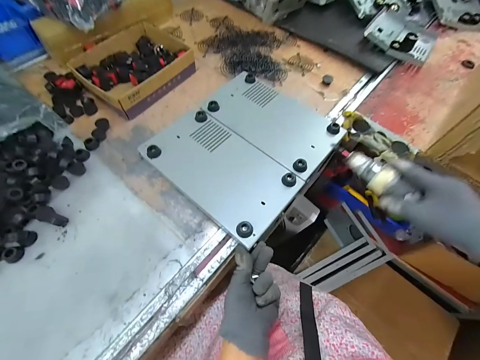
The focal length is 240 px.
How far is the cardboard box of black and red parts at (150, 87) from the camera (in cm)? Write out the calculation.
Opposite edges: (95, 96), (175, 37)
True size ≈ 22.2 cm
Apparent size = sqrt((175 - 95)^2 + (96 - 37)^2) = 99 px
Distance from the camera = focal length * true size / apparent size = 240 * 22.2 / 99 = 53.8 cm
